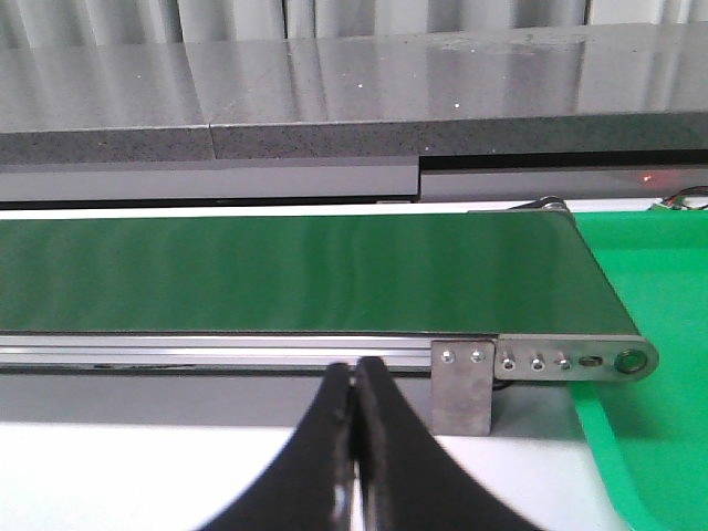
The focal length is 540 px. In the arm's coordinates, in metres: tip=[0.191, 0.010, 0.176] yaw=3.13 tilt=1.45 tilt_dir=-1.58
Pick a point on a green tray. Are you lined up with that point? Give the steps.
Green tray: pixel (645, 426)
Spot straight below the gripper: below the picture
Offset right in the picture ~ 0.158 m
Offset up in the picture ~ 0.146 m
Picture right, in the arm's axes = (cos(yaw), sin(yaw)) = (cos(3.13), sin(3.13)) = (-1.000, 0.012)
Picture up, in the arm's axes = (-sin(yaw), cos(yaw)) = (-0.012, -1.000)
Move = offset right * picture right + offset up * picture up = 0.158 * (-1.000, 0.012) + 0.146 * (-0.012, -1.000) = (-0.160, -0.144) m
Goal = tip + move = (0.191, 0.010) + (-0.160, -0.144) = (0.031, -0.134) m
Distance to move = sqrt((-0.160)**2 + (-0.144)**2) = 0.215 m
Lined up (within 0.02 m)? 0.215 >= 0.02, so no
